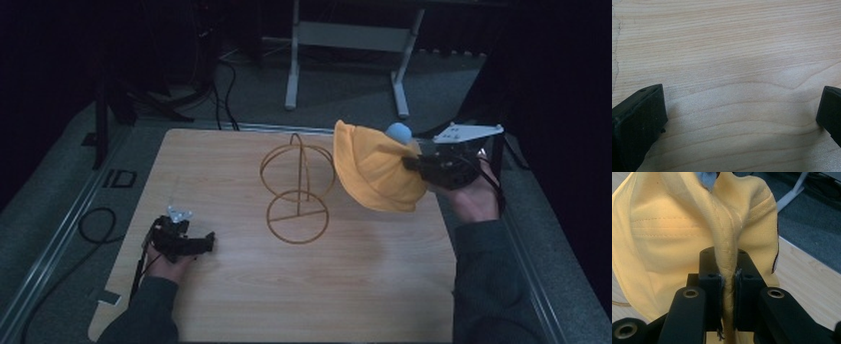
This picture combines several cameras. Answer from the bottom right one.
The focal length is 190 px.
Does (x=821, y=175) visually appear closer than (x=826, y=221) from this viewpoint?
No

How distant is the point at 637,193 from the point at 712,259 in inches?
3.09

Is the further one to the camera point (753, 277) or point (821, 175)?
point (821, 175)

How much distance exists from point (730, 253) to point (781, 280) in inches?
14.23

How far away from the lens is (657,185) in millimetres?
120

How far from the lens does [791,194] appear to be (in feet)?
5.201

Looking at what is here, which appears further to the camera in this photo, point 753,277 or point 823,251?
point 823,251

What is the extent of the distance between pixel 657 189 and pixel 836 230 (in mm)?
1590

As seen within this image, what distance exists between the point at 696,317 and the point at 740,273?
3.2 cm

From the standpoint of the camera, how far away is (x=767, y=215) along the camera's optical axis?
14.3 centimetres

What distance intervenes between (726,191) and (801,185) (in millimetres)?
1657

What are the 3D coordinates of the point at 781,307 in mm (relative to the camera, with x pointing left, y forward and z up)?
(-18, 67, -16)

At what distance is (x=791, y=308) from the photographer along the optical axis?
6.7 centimetres

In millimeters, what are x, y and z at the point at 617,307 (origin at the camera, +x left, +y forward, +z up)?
(196, 326, -89)

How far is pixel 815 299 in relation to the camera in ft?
1.369

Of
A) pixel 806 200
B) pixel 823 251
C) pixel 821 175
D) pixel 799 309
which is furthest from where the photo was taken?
pixel 821 175

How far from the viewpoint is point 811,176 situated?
6.088 ft

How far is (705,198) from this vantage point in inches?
3.44

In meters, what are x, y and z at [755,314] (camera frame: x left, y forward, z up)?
(-0.012, 0.083, -0.024)

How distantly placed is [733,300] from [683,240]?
0.186 ft

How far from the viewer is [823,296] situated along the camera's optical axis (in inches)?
16.74

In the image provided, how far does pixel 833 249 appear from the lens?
1.359 meters

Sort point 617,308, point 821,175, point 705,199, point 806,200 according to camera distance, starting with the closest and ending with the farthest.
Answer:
1. point 705,199
2. point 617,308
3. point 806,200
4. point 821,175
